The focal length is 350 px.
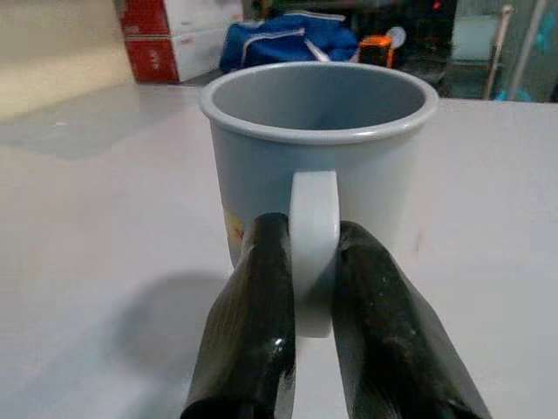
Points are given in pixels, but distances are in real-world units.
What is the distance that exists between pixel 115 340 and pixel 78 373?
0.024 m

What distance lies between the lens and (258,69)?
0.159m

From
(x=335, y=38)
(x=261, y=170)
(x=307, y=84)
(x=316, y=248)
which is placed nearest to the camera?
(x=316, y=248)

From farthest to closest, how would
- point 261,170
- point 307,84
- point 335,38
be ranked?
point 335,38 > point 307,84 > point 261,170

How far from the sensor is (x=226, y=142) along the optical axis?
0.116 meters

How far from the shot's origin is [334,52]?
33.11 inches

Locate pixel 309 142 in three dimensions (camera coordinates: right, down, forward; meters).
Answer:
(0.008, -0.017, 0.094)

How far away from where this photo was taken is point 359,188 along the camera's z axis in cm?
11.0

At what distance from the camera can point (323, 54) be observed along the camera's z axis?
77.1cm

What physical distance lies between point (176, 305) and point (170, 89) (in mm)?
693

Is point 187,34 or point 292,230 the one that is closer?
point 292,230

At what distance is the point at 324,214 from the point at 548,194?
12.55 inches

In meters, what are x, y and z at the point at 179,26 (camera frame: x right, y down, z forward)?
(-0.239, -0.429, 0.846)

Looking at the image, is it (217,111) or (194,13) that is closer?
(217,111)

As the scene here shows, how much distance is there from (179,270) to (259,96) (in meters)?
0.144

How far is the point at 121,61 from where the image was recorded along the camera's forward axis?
88.4 centimetres

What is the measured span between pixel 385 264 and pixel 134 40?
97.5 centimetres

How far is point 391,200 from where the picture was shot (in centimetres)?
12.7

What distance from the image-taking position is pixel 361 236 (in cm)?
7.8

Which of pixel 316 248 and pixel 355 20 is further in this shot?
pixel 355 20

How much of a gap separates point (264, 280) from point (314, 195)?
0.104 ft

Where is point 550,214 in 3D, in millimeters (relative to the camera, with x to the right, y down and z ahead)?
(219, 8, 282)

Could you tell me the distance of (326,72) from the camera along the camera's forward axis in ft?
0.533
